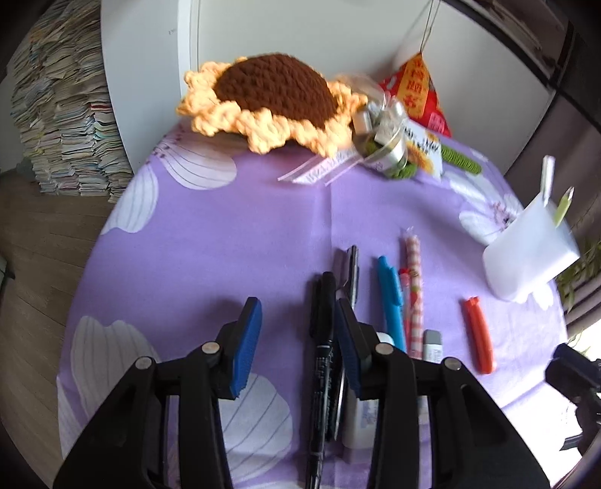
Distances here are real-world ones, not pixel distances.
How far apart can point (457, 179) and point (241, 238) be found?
0.291 meters

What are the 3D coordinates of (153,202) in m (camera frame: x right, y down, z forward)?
(-0.121, -0.034, 0.162)

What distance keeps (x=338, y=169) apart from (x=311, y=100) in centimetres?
7.2

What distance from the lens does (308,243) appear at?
164 mm

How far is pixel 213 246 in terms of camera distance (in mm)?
150

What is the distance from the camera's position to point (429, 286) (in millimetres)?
160

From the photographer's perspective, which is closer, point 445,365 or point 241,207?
point 445,365

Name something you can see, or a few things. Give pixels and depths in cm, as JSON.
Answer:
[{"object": "black marker pen", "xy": [324, 358], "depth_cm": 11.4}]

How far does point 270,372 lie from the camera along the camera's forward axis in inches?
4.42

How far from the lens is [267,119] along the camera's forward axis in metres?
0.164

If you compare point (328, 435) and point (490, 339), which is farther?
point (490, 339)

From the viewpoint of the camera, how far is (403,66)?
0.354 metres

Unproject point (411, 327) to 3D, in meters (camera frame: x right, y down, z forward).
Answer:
(0.072, 0.054, 0.132)

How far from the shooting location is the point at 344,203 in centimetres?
19.2

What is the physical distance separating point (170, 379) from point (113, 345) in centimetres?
8.2

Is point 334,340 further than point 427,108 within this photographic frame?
No

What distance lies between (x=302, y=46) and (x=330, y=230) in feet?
1.548

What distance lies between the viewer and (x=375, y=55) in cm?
37.9
